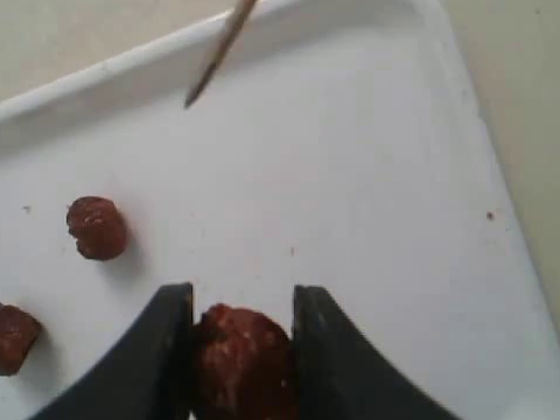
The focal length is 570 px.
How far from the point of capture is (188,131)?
0.691 feet

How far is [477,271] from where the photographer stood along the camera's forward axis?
0.21 m

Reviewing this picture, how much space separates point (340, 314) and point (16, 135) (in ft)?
0.55

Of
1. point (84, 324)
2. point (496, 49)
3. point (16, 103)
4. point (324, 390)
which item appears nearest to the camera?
point (324, 390)

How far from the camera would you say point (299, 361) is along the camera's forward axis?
0.358 ft

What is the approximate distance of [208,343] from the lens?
0.359 ft

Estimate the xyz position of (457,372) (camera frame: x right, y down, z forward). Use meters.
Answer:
(0.063, 0.058, 0.217)

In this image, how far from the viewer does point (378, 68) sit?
0.20 metres

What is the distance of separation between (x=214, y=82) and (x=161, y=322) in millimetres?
126

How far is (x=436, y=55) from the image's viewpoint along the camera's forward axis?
190mm

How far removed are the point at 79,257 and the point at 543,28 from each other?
0.19 metres

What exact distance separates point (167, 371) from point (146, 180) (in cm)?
13.8

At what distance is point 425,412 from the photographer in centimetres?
7.7

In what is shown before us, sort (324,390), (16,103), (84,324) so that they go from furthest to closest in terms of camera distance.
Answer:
(84,324) → (16,103) → (324,390)

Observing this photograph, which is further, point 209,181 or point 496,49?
point 209,181

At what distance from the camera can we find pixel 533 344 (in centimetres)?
20.9

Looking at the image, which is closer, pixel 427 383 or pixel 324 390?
pixel 324 390

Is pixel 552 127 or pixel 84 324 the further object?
pixel 84 324

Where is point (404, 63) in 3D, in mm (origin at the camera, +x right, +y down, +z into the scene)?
(42, -49, 195)

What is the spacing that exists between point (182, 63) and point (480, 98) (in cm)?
10.3

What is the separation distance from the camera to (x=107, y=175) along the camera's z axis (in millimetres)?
219

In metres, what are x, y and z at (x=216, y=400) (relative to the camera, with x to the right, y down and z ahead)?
(-0.011, 0.034, 0.105)

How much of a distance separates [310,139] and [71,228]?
3.62 inches
